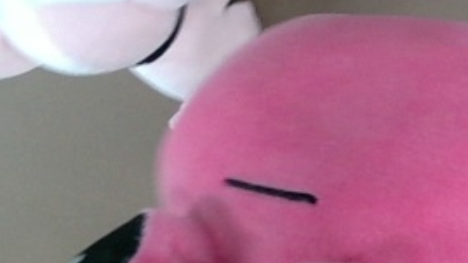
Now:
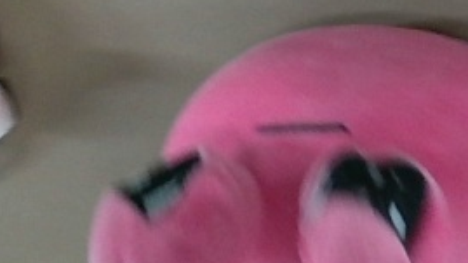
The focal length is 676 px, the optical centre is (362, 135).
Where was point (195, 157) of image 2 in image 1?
moved
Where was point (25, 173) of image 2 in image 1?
hidden
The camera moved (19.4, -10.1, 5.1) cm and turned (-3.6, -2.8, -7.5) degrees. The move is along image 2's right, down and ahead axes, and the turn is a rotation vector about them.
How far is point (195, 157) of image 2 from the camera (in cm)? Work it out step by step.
In image 1: it moved, so can't triangulate
Estimated depth: about 19.5 cm
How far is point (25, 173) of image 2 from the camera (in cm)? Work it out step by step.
In image 1: hidden, so can't triangulate
Estimated depth: about 47.0 cm
